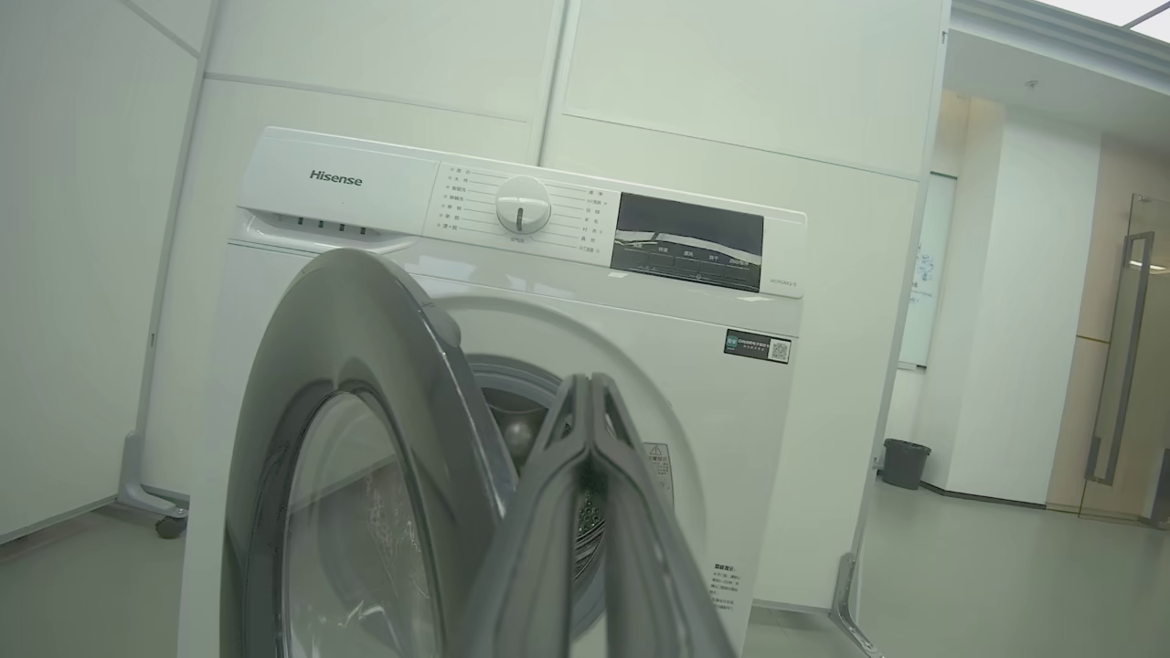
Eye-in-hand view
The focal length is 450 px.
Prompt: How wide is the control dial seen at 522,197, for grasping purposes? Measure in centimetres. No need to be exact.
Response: ~5 centimetres.

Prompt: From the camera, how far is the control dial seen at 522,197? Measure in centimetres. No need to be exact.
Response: ~45 centimetres.

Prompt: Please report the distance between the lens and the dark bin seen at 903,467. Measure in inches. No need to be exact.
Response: ~118 inches.

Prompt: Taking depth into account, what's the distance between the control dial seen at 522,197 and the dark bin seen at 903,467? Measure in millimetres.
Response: ~3600 millimetres.

